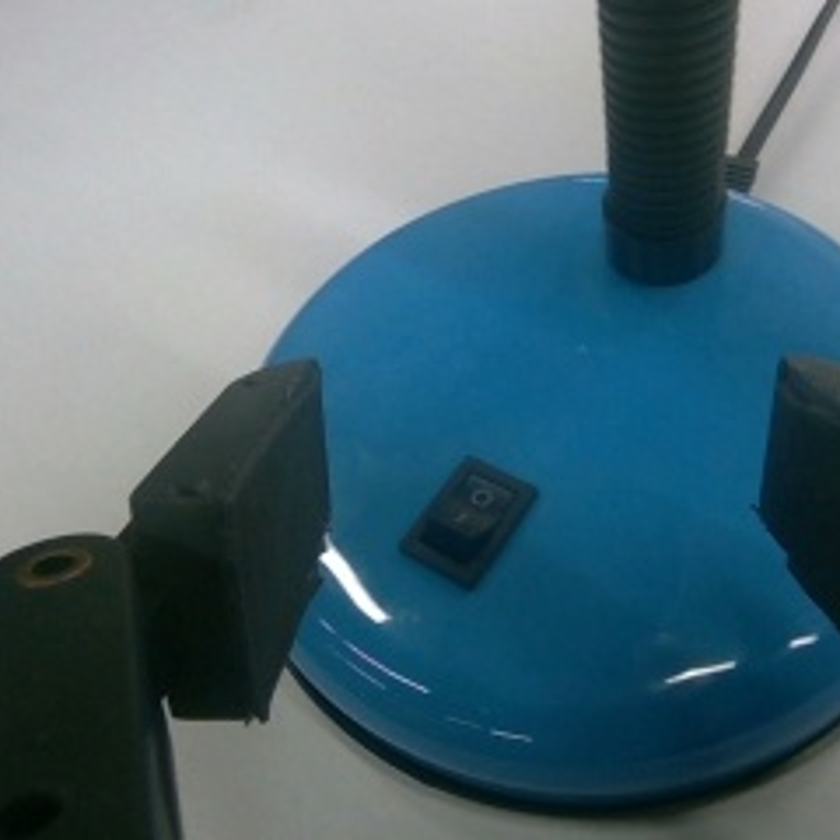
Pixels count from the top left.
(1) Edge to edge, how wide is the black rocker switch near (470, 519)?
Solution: 1.5 centimetres
